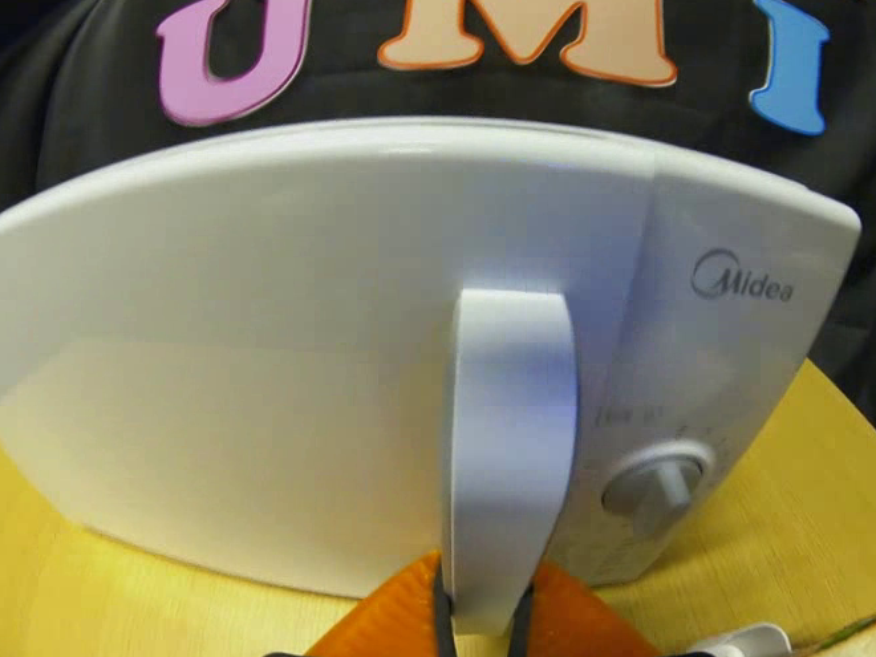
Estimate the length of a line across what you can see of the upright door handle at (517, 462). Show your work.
Physical size ≈ 2.0 cm
Opposite edges: (448, 459), (572, 465)
Size in the image = √((572 - 448)² + (465 - 459)²) = 124 px
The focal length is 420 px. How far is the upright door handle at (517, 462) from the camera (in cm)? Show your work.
Distance from the camera = focal length × physical size / size in the image = 420 × 2.0 / 124 = 6.8 cm
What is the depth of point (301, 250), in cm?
7.1
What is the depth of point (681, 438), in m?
0.114
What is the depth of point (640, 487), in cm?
12.4
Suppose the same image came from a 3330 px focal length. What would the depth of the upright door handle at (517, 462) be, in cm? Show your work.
Distance from the camera = focal length × physical size / size in the image = 3330 × 2.0 / 124 = 53.7 cm
